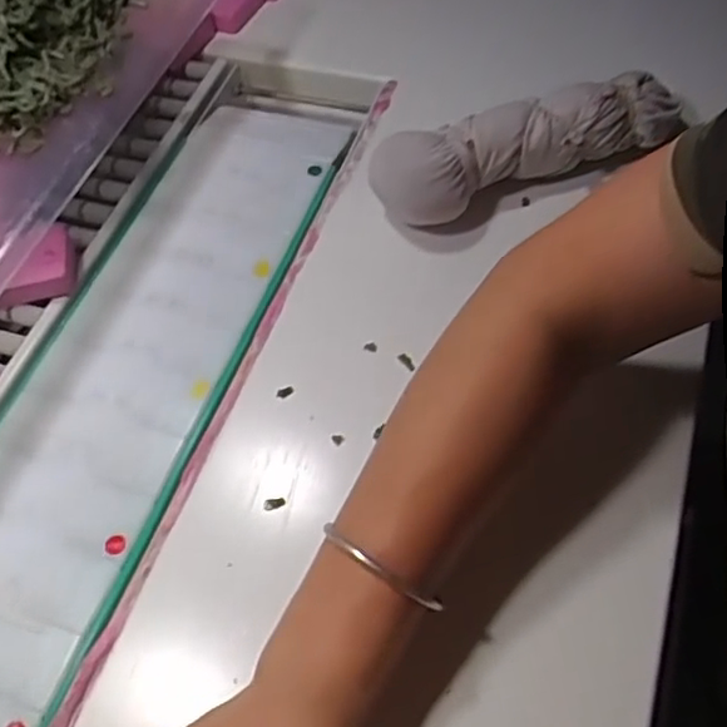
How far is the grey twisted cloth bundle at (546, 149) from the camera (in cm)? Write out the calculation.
Edges: (372, 189), (682, 104)
Real size: about 21.7 cm
Apparent size = sqrt((682 - 372)^2 + (189 - 104)^2) = 321 px
Focal length: about 770 px
Distance = focal length * real size / apparent size = 770 * 21.7 / 321 = 52.1 cm
